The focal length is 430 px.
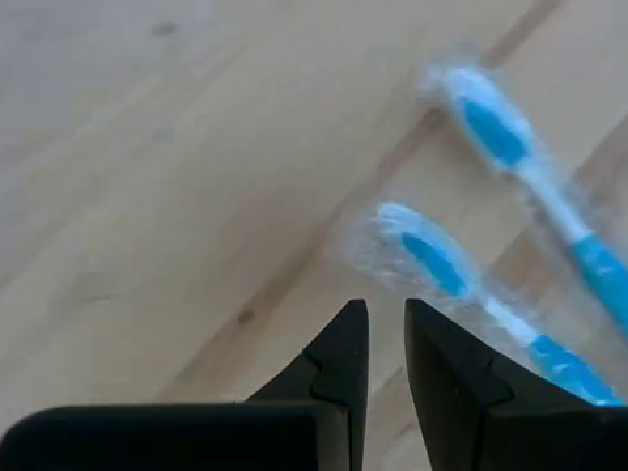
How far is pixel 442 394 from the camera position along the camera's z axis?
7.4cm

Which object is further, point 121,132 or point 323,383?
point 121,132

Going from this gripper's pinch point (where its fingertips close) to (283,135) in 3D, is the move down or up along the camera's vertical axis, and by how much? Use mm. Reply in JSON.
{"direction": "up", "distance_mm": 46}

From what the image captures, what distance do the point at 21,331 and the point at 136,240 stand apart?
35 mm

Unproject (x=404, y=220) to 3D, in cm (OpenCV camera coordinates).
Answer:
(2.6, -0.4, 11.9)

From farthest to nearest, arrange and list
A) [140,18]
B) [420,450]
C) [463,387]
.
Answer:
[420,450], [140,18], [463,387]

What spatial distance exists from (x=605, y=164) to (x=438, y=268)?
0.212ft

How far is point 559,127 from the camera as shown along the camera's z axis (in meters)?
0.124

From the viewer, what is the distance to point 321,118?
11.4cm

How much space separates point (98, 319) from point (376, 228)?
76 mm

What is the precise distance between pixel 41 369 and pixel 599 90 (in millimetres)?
175

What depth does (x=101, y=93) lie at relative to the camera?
0.347 feet

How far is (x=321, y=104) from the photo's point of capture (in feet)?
0.372

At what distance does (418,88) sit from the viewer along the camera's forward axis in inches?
4.59

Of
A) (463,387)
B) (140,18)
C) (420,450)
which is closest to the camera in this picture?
(463,387)

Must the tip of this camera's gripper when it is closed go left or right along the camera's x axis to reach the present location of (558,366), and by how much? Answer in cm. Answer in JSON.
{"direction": "right", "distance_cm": 6.0}

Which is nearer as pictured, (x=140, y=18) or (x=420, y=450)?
(x=140, y=18)

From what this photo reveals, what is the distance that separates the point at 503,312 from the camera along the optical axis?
0.125 metres

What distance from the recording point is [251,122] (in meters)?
0.111

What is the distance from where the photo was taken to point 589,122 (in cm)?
12.5

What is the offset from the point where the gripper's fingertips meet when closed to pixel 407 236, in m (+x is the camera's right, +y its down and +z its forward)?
(0.009, -0.020, 0.011)

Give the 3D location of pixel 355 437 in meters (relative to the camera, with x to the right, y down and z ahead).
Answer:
(0.007, 0.032, 0.066)

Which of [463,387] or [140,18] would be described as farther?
[140,18]

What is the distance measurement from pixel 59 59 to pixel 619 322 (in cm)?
17.6

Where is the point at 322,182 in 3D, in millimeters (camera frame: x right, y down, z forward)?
(2, -14, 115)

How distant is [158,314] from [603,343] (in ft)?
0.452

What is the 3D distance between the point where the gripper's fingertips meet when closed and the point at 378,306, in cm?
1.2
